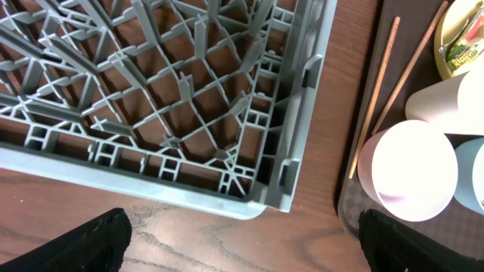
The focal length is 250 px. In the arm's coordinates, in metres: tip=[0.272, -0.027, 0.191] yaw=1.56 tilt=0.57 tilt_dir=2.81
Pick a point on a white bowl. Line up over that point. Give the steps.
White bowl: at (409, 170)
Where the gripper would land: (208, 178)
Gap right in the image ≈ 0.266 m
Gap up in the image ≈ 0.010 m
Image right, in the arm's axes = (cos(yaw), sin(yaw)) = (cos(1.56), sin(1.56)) = (0.011, 1.000)
Image up, in the arm's axes = (-sin(yaw), cos(yaw)) = (-1.000, 0.011)
Move = gap right · image right + gap up · image up = 0.266 · (0.011, 1.000) + 0.010 · (-1.000, 0.011) = (-0.007, 0.266) m
Goal = tip + move = (0.272, -0.027) + (-0.007, 0.266) = (0.265, 0.239) m
Distance to move = √((-0.007)² + 0.266²) = 0.266 m
Already lined up (within 0.02 m)? 0.266 ≥ 0.02, so no
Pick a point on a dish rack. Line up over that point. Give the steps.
Dish rack: at (189, 113)
Where the gripper would land: (208, 178)
Gap right in the image ≈ -0.024 m
Gap up in the image ≈ 0.075 m
Image right, in the arm's axes = (cos(yaw), sin(yaw)) = (cos(1.56), sin(1.56)) = (0.011, 1.000)
Image up, in the arm's axes = (-sin(yaw), cos(yaw)) = (-1.000, 0.011)
Move = gap right · image right + gap up · image up = -0.024 · (0.011, 1.000) + 0.075 · (-1.000, 0.011) = (-0.075, -0.023) m
Goal = tip + move = (0.272, -0.027) + (-0.075, -0.023) = (0.197, -0.050) m
Distance to move = √((-0.075)² + (-0.023)²) = 0.078 m
Already lined up (within 0.02 m)? 0.078 ≥ 0.02, so no
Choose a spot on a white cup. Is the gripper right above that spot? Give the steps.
White cup: at (446, 102)
Where the gripper would land: (208, 178)
Gap right in the image ≈ 0.259 m
Gap up in the image ≈ 0.090 m
Image right, in the arm's axes = (cos(yaw), sin(yaw)) = (cos(1.56), sin(1.56)) = (0.011, 1.000)
Image up, in the arm's axes = (-sin(yaw), cos(yaw)) = (-1.000, 0.011)
Move = gap right · image right + gap up · image up = 0.259 · (0.011, 1.000) + 0.090 · (-1.000, 0.011) = (-0.087, 0.260) m
Goal = tip + move = (0.272, -0.027) + (-0.087, 0.260) = (0.185, 0.233) m
Distance to move = √((-0.087)² + 0.260²) = 0.274 m
Lined up (within 0.02 m)? 0.274 ≥ 0.02, so no
